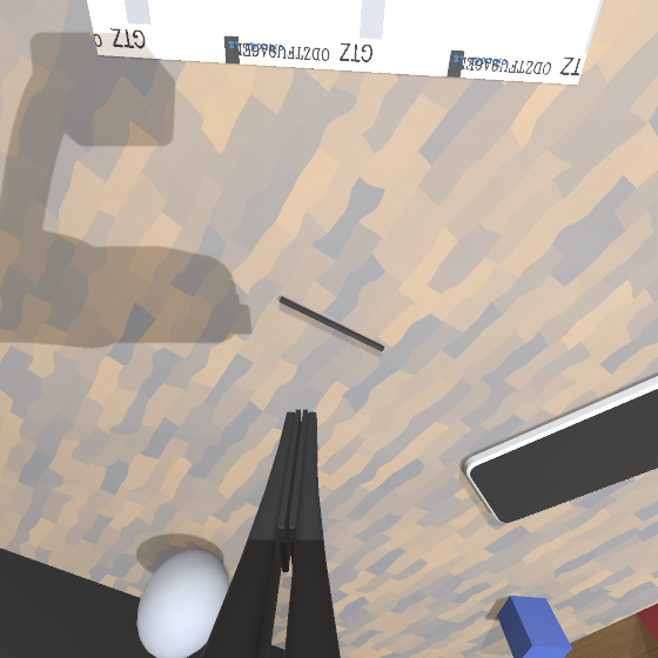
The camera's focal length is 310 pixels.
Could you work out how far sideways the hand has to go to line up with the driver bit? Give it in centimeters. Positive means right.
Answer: +1.0
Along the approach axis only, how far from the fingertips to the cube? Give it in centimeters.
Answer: 6.0
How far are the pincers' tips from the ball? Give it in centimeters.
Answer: 22.0
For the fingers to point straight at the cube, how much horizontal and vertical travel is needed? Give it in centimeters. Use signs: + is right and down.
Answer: [+19.5, +28.8]
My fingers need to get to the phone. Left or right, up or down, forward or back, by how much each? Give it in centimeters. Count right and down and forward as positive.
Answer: [+17.9, +9.3, +7.7]
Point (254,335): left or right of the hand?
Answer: left
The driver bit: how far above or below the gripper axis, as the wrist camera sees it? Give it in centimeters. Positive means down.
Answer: -0.6
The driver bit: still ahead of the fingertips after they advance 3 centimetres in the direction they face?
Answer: Yep
